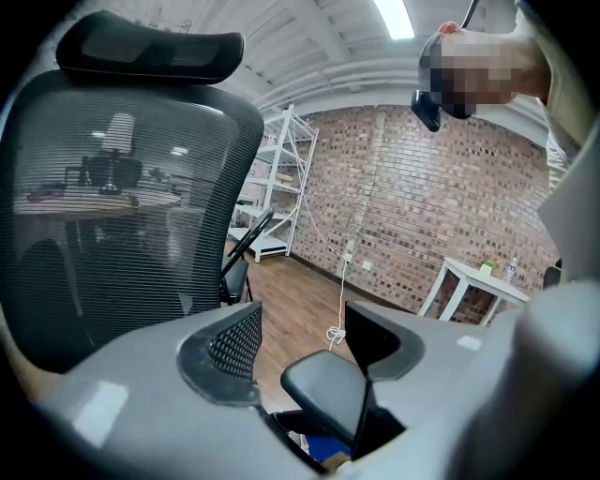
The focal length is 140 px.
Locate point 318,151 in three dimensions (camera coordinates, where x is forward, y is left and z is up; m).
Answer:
(1.882, -0.235, 1.253)

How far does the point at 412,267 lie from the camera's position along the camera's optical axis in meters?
1.233

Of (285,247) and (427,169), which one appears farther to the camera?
(285,247)

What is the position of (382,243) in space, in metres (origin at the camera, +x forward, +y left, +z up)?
(1.434, -0.877, -0.072)

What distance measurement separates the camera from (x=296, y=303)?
1.216 m

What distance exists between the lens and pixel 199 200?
0.588 ft

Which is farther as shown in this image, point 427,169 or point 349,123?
point 349,123

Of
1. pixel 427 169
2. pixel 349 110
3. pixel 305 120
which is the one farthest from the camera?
pixel 305 120

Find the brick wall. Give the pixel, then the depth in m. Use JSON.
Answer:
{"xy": [422, 216], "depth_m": 1.167}

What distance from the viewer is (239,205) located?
81.90 inches

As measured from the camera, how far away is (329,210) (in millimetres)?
1819

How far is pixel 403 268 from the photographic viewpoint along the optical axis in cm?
129.4

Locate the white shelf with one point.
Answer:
(277, 187)

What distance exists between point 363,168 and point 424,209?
0.823 meters

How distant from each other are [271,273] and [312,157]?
5.713 ft

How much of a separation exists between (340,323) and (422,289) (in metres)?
0.956

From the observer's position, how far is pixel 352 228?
1.632 metres

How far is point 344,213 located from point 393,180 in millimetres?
677

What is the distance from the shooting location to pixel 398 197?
1302 mm
